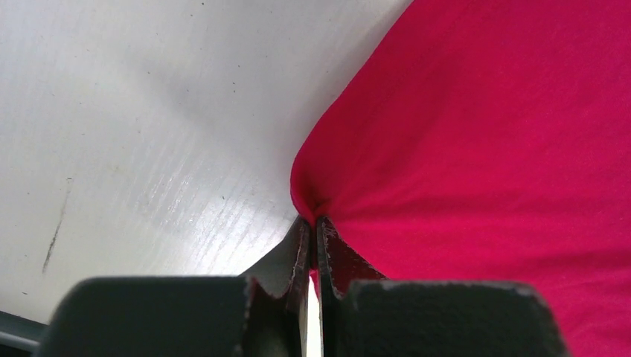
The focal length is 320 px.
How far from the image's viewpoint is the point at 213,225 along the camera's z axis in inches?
5.99

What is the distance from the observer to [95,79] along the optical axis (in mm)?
117

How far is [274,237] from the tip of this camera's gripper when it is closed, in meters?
0.022

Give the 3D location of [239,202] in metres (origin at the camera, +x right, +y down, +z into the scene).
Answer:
(-0.035, 0.008, 0.146)

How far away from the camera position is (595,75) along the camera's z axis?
0.377ft

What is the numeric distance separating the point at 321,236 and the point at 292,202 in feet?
0.106

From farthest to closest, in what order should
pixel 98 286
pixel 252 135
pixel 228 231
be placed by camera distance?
pixel 228 231
pixel 252 135
pixel 98 286

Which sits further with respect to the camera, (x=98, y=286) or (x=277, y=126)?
(x=277, y=126)

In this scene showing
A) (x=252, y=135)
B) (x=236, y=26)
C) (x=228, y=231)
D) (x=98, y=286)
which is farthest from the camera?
(x=228, y=231)

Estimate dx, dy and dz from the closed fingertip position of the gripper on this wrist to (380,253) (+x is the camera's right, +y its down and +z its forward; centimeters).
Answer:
(3.1, 1.4, 0.0)

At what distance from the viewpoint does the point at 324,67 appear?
0.117 m

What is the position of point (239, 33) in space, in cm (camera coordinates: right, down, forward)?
(-2.7, -5.2, 11.1)

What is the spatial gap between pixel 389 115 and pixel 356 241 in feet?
0.190

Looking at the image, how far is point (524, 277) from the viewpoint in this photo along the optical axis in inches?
6.21

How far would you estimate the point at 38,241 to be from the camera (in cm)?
15.4

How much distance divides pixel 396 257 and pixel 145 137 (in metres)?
0.121

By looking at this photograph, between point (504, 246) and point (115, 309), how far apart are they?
160 millimetres

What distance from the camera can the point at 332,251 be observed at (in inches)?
3.81

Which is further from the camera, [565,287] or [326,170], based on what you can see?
[565,287]

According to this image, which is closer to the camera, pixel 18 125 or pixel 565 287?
pixel 18 125

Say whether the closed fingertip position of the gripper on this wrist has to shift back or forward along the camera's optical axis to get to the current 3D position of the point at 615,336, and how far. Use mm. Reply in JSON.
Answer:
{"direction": "forward", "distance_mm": 31}

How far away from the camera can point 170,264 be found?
0.164 metres

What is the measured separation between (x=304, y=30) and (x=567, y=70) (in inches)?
3.78

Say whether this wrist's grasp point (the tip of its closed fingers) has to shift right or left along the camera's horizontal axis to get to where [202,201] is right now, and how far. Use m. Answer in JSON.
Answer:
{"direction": "left", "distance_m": 0.050}

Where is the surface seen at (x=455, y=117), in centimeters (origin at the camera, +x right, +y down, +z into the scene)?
(5.3, -2.5, 12.3)

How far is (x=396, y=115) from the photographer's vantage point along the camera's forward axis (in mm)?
122
